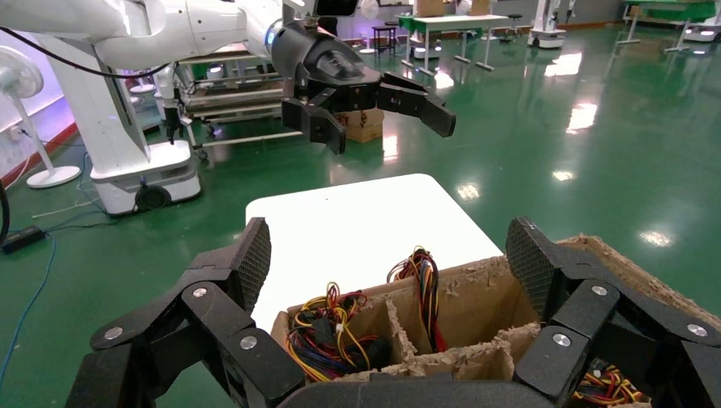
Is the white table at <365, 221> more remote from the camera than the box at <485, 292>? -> yes
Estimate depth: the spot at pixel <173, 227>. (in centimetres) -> 207.8 cm
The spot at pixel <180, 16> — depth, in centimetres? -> 49.5 cm
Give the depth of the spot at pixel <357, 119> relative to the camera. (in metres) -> 3.021 m
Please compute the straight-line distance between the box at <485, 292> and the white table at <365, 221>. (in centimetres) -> 55.8 cm
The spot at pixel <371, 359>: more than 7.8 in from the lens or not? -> yes
